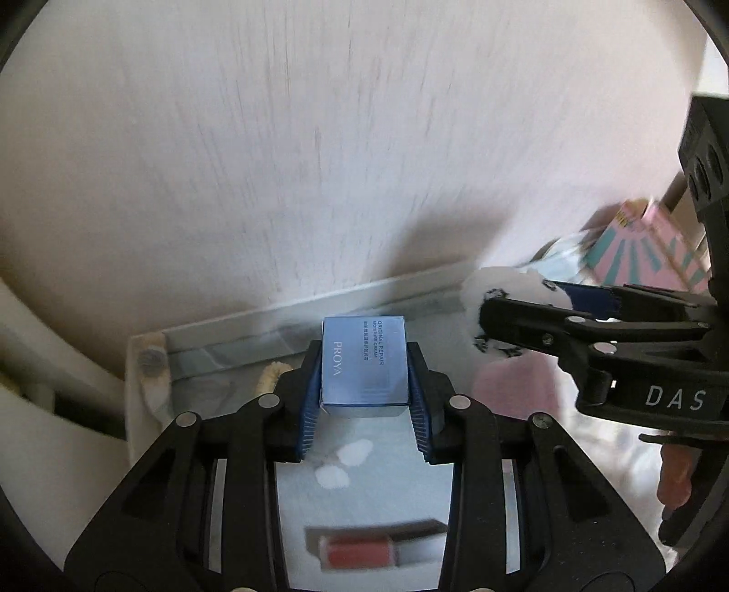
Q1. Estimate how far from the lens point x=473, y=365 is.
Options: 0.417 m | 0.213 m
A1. 0.213 m

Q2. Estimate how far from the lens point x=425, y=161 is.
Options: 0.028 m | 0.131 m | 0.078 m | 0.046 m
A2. 0.131 m

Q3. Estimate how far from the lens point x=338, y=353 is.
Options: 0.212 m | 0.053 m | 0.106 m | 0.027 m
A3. 0.106 m

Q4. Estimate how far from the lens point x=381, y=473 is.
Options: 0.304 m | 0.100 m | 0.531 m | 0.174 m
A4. 0.174 m

